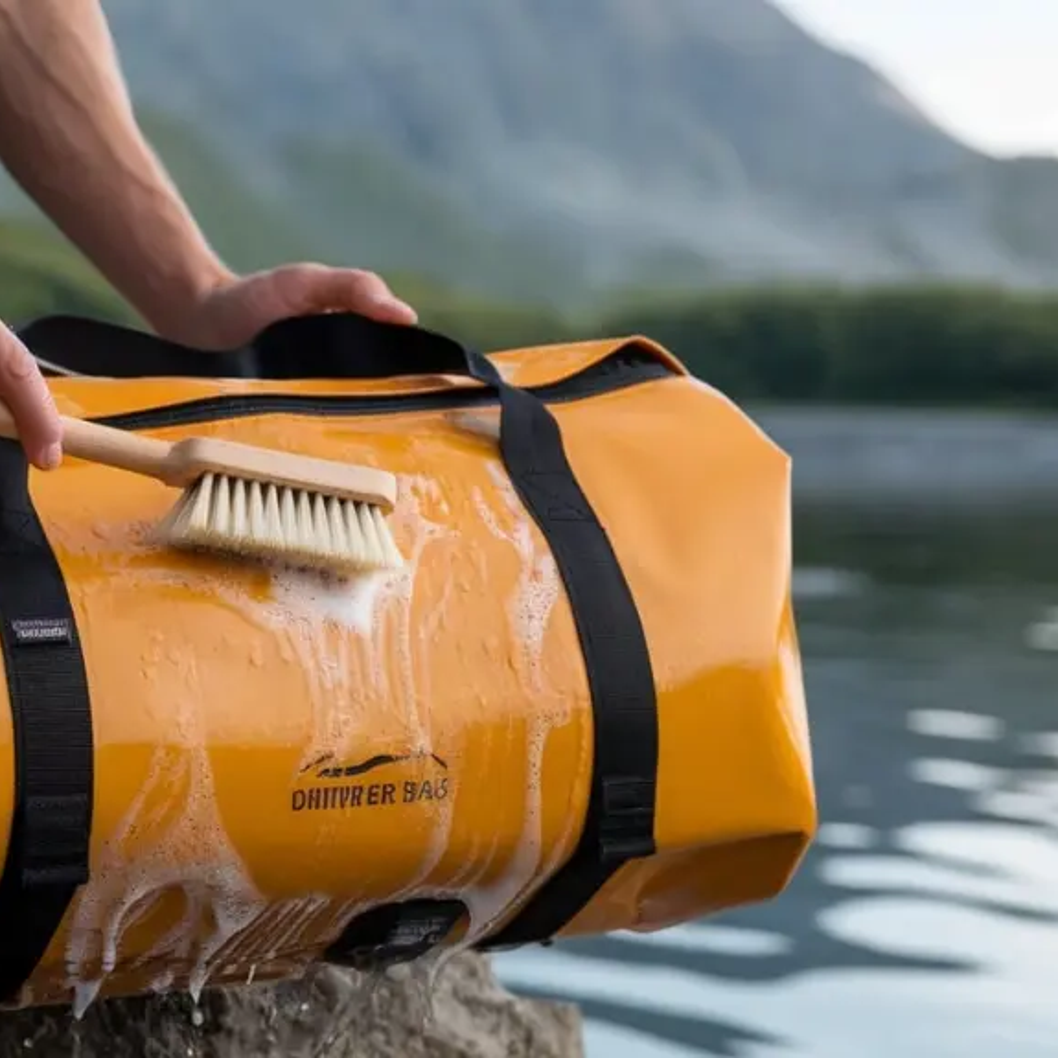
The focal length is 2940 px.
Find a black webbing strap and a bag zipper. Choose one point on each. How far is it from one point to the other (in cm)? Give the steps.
Black webbing strap: pixel (34, 731), depth ≈ 127.3 cm
Bag zipper: pixel (229, 402), depth ≈ 146.1 cm
Gap across the image ≈ 17.5 cm
Depth gap = 146.1 - 127.3 = 18.8 cm
Distance = sqrt(gap across the image^2 + depth gap^2) = sqrt(17.5^2 + 18.8^2) = 25.7 cm
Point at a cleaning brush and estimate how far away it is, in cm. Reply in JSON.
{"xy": [249, 495], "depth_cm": 137.0}
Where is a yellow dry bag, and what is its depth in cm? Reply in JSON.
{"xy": [164, 694], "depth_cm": 130.9}
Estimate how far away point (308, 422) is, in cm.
147.3
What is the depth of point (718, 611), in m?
1.469
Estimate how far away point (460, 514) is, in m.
1.446
